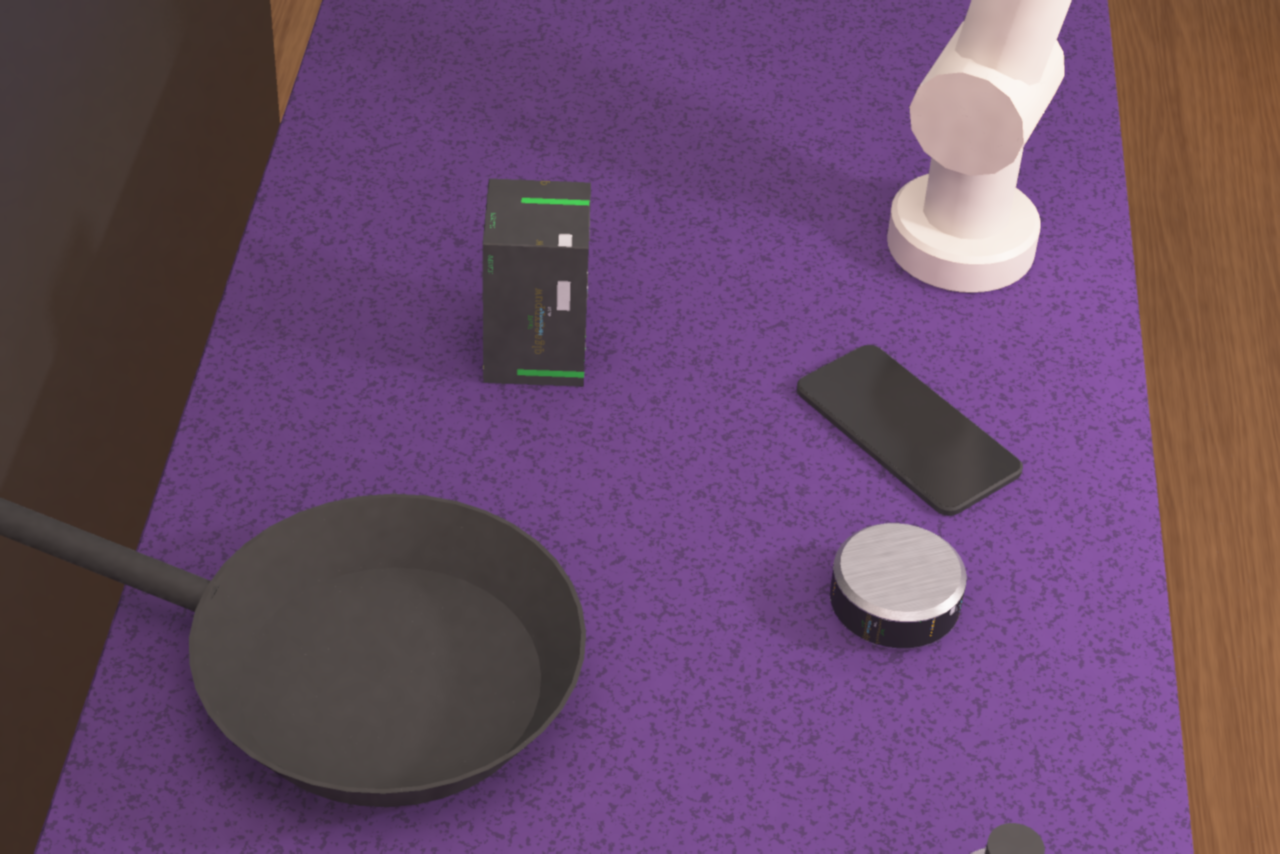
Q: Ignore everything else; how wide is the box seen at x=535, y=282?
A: 0.2 feet
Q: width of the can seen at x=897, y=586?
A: 0.3 feet
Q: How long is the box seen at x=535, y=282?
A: 0.5 feet
